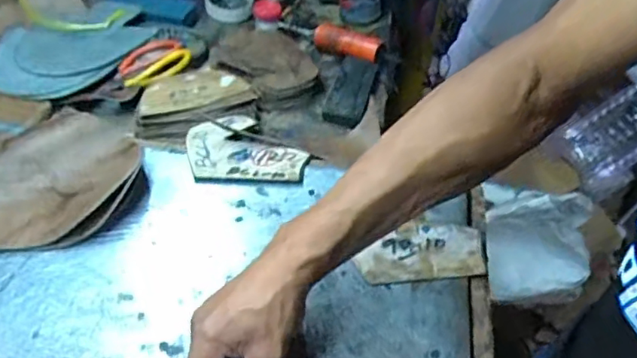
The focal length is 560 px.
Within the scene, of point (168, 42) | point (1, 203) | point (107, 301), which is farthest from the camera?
point (168, 42)

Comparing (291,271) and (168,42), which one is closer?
(291,271)

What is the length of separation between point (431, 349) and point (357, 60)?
1.663ft

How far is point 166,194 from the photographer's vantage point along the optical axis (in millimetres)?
595

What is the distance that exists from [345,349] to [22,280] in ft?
0.985

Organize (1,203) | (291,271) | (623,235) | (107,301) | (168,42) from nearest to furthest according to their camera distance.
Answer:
(291,271) → (107,301) → (1,203) → (168,42) → (623,235)

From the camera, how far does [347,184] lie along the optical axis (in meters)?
0.419

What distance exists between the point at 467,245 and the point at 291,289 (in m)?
0.213

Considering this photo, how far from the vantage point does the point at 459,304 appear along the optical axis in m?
0.500

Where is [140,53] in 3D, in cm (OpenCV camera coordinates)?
(-25.4, -17.9, 78.4)

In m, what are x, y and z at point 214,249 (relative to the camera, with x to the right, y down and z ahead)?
(-0.101, 0.068, 0.537)

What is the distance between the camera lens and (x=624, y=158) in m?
1.679

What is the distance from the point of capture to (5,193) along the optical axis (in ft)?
1.849

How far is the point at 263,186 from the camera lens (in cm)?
60.3

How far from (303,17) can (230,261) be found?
1.971 feet

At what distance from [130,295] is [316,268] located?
19.3cm

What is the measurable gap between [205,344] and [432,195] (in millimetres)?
200

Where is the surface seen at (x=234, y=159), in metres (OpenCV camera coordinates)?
(-0.095, -0.022, 0.627)

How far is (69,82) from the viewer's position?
73.2 cm

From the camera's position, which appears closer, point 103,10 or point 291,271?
point 291,271

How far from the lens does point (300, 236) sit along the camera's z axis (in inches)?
16.31

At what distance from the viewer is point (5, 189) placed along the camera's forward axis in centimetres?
56.6

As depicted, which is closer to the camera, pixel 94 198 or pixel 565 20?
pixel 565 20
